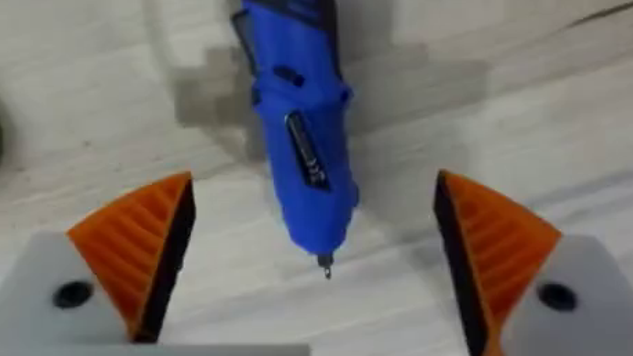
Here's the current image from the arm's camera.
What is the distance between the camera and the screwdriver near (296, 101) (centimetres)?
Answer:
26.6 cm
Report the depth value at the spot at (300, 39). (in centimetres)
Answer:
25.6 cm
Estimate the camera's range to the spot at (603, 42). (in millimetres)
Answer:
314 mm
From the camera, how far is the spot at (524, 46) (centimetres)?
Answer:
31.0 cm
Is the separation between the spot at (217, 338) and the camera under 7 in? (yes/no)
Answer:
No
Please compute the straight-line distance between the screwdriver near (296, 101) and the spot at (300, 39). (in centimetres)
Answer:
3.2 cm
